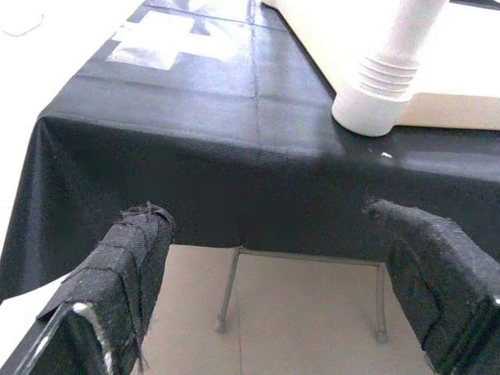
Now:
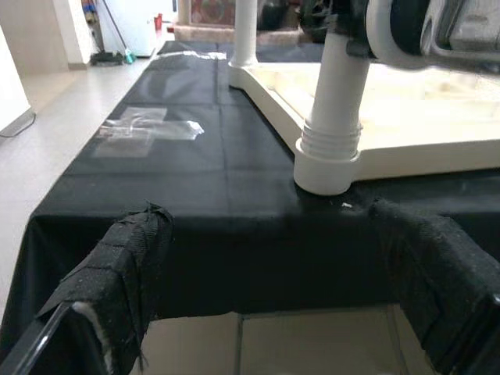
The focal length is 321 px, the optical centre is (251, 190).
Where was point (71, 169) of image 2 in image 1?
[84, 70]
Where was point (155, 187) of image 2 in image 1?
[177, 103]
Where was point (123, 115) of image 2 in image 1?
[145, 19]
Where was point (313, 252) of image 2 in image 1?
[341, 200]
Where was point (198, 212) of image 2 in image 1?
[222, 138]
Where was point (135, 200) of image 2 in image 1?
[154, 115]
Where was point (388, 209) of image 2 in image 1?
on the gripper
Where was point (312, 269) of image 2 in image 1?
[336, 216]
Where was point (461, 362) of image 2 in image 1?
on the gripper
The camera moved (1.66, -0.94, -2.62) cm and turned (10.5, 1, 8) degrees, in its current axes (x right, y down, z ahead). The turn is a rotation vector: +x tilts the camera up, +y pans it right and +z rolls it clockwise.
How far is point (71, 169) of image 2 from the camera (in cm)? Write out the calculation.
Same point in image 1: (84, 70)
Lens distortion: small
With the camera's turn undone = (84, 70) rotated by (-10.5, -1, -8) degrees = (74, 156)
Disparity in y = 156 - 169 = -13 px
Pixels from centre = 156 - 190 = -34 px
Depth = (focal length * move down - pixels from centre * move ahead) / disparity = (321 * (-0.94) - (-34) * (-2.62)) / (-13) = (-301.74 - 89.08) / (-13) = -390.82 / (-13) = 30.1 cm
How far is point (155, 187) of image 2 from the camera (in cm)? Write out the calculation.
Same point in image 1: (177, 103)
Lens distortion: small
With the camera's turn undone = (177, 103) rotated by (-10.5, -1, -8) degrees = (166, 175)
Disparity in y = 175 - 187 = -12 px
Pixels from centre = 175 - 190 = -15 px
Depth = (focal length * move down - pixels from centre * move ahead) / disparity = (321 * (-0.94) - (-15) * (-2.62)) / (-12) = (-301.74 - 39.3) / (-12) = -341.04 / (-12) = 28.4 cm
